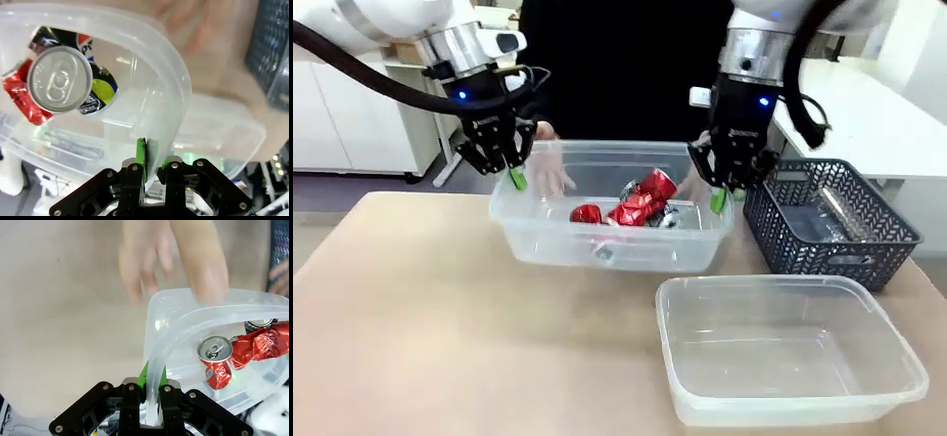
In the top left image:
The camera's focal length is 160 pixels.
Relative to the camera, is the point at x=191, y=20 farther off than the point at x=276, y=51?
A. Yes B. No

A

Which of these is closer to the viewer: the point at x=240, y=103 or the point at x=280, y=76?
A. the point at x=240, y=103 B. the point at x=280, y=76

B

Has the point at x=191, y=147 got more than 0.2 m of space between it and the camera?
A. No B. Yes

B

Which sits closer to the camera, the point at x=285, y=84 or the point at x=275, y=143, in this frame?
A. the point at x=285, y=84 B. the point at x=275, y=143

A

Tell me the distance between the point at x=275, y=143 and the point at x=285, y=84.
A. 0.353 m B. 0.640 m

A

